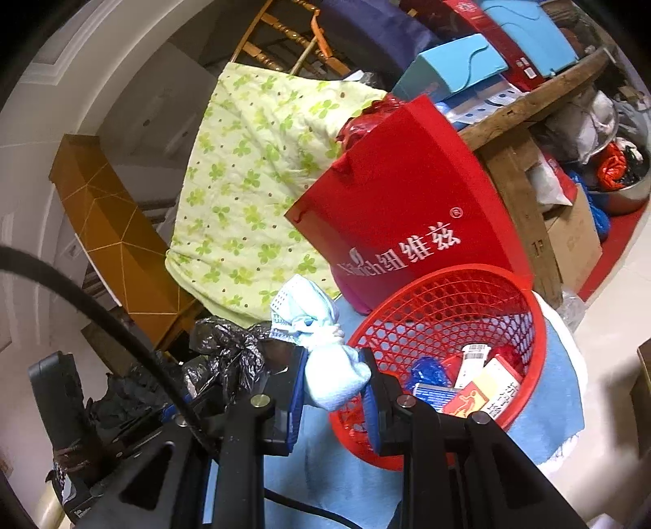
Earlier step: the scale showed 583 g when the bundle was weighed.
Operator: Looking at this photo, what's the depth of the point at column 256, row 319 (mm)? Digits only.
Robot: 1314
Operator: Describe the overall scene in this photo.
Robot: A gripper reaches into a cluttered room, with a knotted light blue bundle between its jaws. Around it are bags, boxes and fabrics, including a pale cloth with a green leaf pattern. Wooden furniture and a pale floor are also visible.
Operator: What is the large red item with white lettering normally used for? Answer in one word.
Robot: Carrying
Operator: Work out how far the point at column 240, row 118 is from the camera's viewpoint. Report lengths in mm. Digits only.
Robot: 1010
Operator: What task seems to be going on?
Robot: Picking up or moving a light blue bundle
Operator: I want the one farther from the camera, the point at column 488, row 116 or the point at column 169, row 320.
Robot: point at column 169, row 320
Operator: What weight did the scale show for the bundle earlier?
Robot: The scale showed 583 g.
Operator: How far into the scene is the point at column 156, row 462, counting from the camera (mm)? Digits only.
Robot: 44
